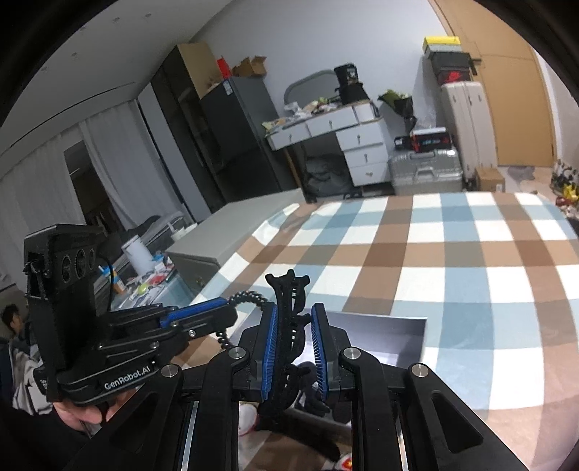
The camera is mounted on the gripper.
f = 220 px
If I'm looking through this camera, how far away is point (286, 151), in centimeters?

~193.1 centimeters

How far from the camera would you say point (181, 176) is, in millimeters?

~2761 millimeters

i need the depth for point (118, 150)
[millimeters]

~2358 millimeters

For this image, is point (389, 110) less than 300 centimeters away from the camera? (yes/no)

yes

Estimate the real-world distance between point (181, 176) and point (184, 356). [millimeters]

~2976 millimeters

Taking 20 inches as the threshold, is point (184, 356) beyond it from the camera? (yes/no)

no

